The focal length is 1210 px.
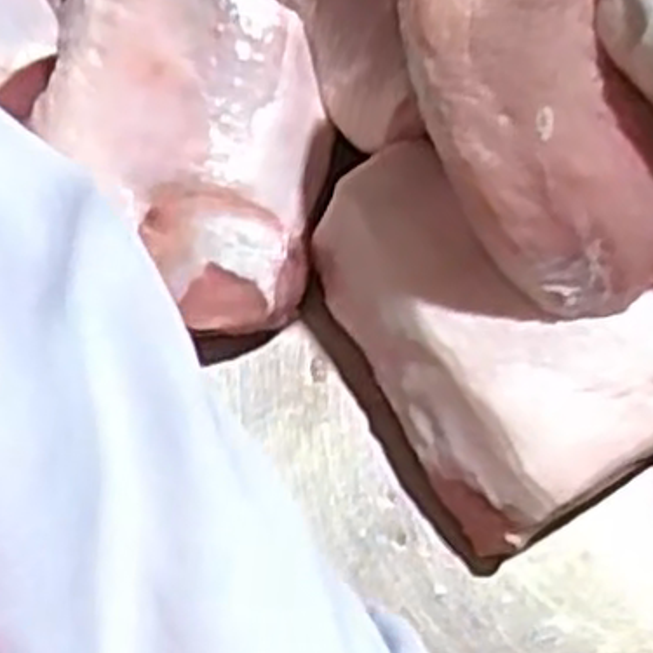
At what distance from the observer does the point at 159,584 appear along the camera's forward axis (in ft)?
0.884

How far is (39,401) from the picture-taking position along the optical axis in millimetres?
232

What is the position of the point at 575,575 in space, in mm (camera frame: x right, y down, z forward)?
(119, 118, 565)

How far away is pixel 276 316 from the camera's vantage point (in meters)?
0.585

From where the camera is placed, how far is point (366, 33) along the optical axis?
576mm

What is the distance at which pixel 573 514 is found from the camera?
572 millimetres

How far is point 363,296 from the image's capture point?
577mm

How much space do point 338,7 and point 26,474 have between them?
1.319 ft

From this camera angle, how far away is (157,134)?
22.61 inches

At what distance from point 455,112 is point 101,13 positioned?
0.639ft

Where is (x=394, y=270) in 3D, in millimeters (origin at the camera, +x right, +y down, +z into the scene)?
(31, -24, 556)

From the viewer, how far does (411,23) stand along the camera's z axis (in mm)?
494

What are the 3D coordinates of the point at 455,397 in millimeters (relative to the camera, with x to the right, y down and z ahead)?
(57, 32, 540)

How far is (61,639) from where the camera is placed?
0.241 m
